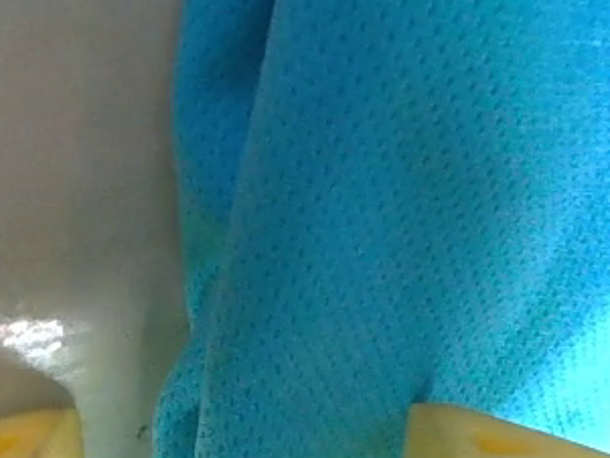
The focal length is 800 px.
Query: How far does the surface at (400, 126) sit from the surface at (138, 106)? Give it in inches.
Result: 1 inch
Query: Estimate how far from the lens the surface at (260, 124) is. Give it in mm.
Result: 76 millimeters
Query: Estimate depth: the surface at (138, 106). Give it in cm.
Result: 8 centimeters
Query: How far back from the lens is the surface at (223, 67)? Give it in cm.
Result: 8 centimeters
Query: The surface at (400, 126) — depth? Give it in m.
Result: 0.08 meters
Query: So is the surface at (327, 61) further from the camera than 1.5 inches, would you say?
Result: yes
